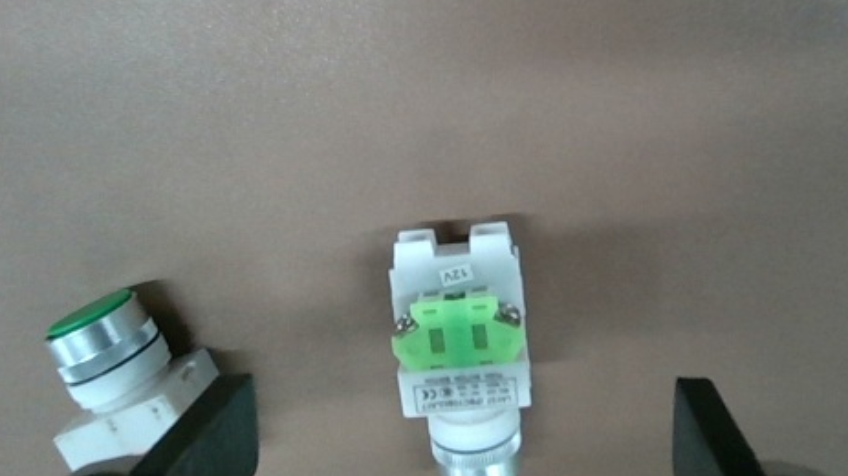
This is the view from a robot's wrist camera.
Query: What 3D move, in the hand's own frame, puts the fingertips on the green cap at 90,313? Report lengths in inches.
Result: Left: 4.3 inches, up: 0.4 inches, forward: 1.5 inches
